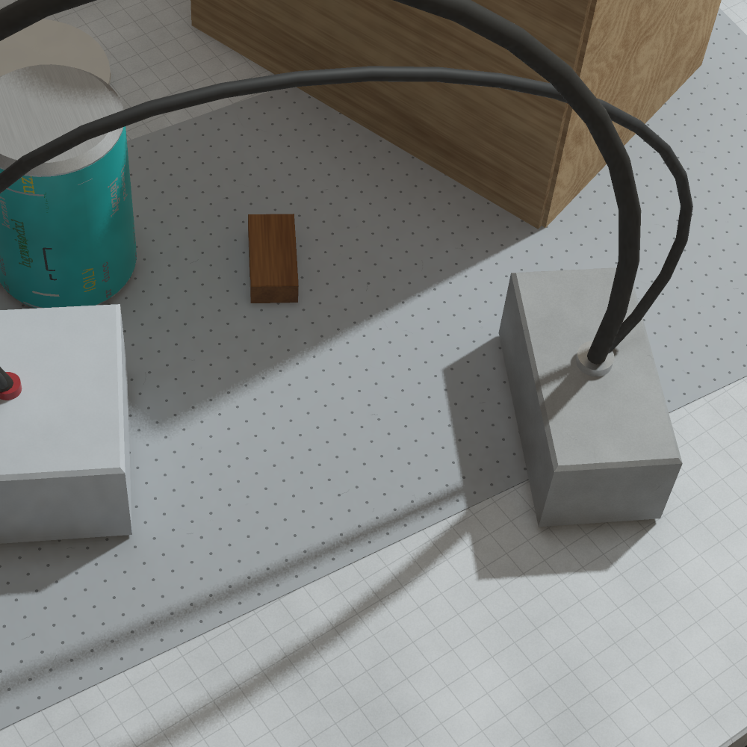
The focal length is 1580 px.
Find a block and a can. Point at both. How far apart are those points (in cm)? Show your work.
Block: pixel (273, 258), depth ≈ 83.0 cm
Can: pixel (65, 196), depth ≈ 74.6 cm
Difference in the image plane ≈ 9.5 cm
Depth difference = 83.0 − 74.6 = 8.4 cm
Total distance = √(difference in the image plane² + depth difference²) = √(9.5² + 8.4²) = 12.7 cm
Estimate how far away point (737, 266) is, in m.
0.867
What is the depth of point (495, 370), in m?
0.814
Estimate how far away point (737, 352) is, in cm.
83.2
